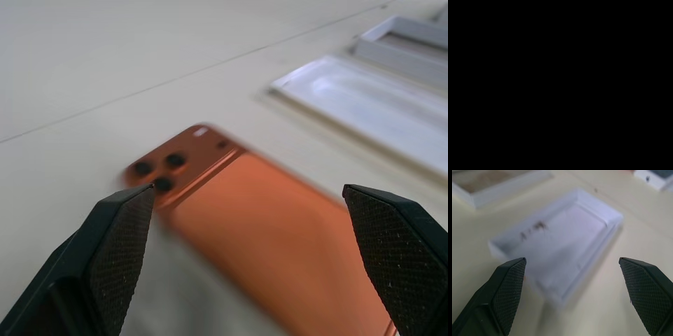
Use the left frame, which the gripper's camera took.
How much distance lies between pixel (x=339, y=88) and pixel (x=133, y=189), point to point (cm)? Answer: Straight line: 24.1 cm.
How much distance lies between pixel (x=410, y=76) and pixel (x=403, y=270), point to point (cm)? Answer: Straight line: 29.0 cm.
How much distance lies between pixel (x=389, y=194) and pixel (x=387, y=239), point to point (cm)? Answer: Straight line: 1.5 cm.
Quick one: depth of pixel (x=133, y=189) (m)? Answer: 0.093 m, roughly.
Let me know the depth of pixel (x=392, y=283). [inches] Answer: 2.9 in from the camera.
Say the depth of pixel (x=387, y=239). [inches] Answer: Looks like 3.0 in.
